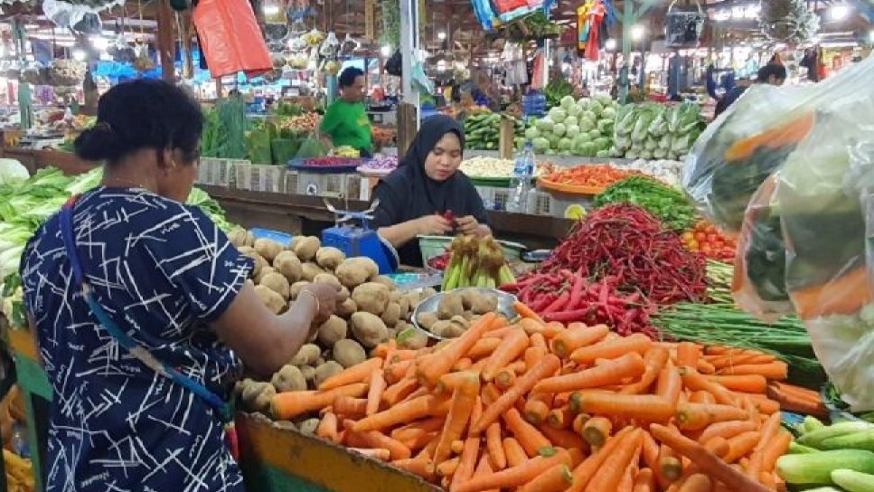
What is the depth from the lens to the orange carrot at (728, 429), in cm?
179.3
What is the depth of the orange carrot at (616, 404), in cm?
179.9
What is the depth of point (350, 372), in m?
2.359
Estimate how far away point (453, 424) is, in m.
1.970
